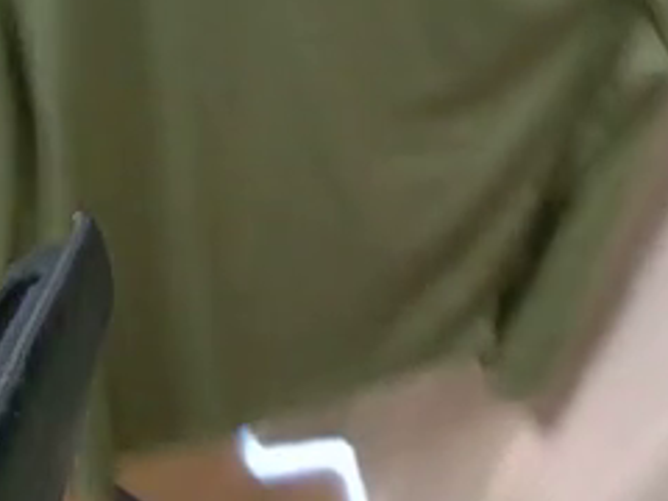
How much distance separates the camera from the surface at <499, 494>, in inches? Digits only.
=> 37
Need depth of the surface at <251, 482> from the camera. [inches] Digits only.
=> 40
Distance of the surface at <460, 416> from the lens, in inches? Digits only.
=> 35
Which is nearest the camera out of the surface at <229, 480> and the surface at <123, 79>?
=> surface at <123, 79>
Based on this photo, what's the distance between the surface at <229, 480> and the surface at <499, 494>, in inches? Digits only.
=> 12
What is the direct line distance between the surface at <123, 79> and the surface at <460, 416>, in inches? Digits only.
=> 21
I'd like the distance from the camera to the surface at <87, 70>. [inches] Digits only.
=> 18
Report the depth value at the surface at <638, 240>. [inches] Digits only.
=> 26
